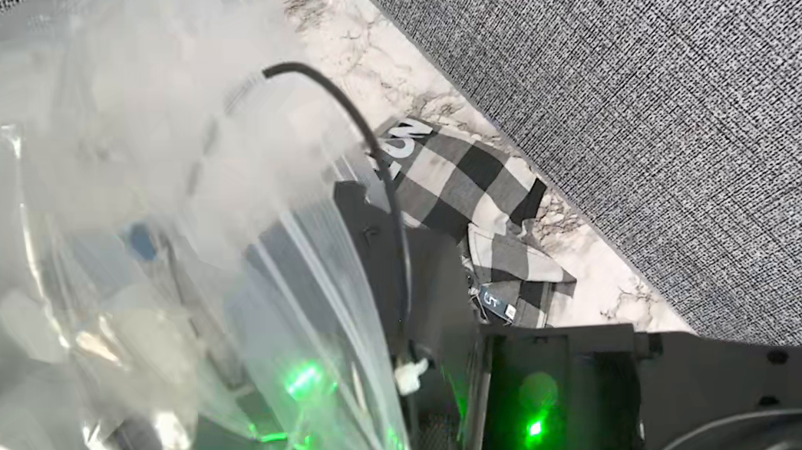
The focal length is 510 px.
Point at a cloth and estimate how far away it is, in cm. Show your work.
Position in the image: (470, 192)
Edge pixels: (409, 118), (557, 307)
Apparent size = √((557 − 409)² + (307 − 118)²) = 240 px
Real size ≈ 22.2 cm
Distance from the camera = focal length × real size / apparent size = 510 × 22.2 / 240 = 47.2 cm
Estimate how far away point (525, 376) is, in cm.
17.8
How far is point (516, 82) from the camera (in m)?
0.644
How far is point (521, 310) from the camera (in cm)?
45.8
